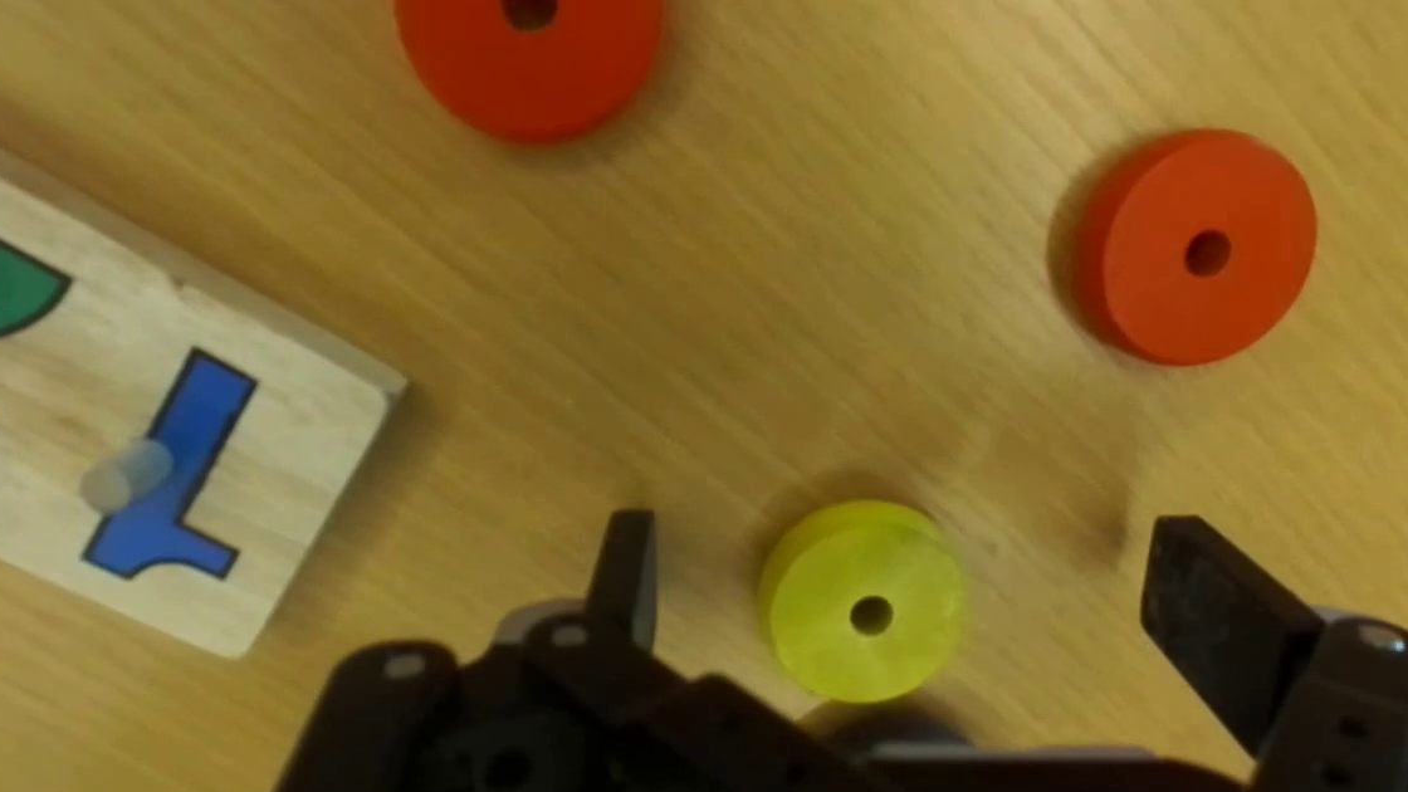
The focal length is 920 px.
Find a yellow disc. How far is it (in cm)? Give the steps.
Position in the image: (859, 580)
Endpoints: (761, 617), (966, 586)
Apparent size = √((966 - 761)² + (617 - 586)²) = 207 px
Real size ≈ 3.6 cm
Depth = focal length × real size / apparent size = 920 × 3.6 / 207 = 16.0 cm
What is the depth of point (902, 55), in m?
0.142
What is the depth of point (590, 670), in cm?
10.8
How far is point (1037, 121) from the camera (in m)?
0.146
